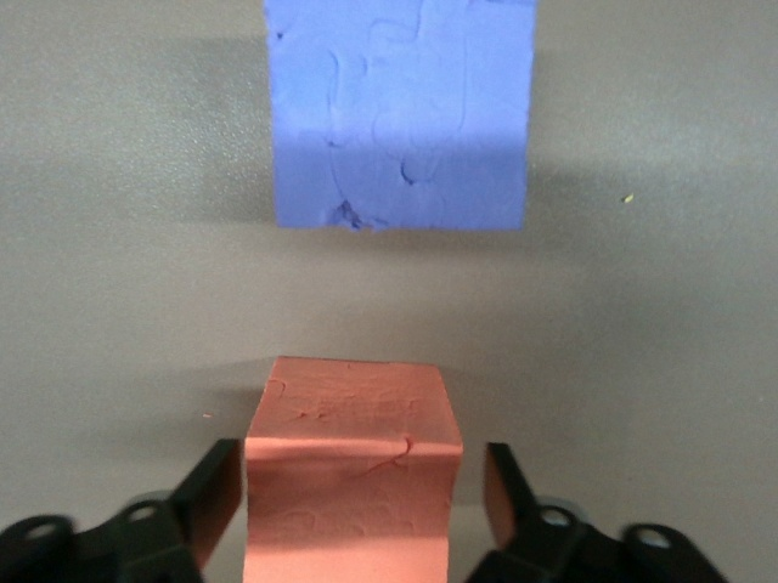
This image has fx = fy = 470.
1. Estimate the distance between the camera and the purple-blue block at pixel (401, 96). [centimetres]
10.7
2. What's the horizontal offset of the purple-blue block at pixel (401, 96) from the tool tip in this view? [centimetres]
right 1.2
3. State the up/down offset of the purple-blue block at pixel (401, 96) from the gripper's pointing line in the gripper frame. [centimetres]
up 11.2
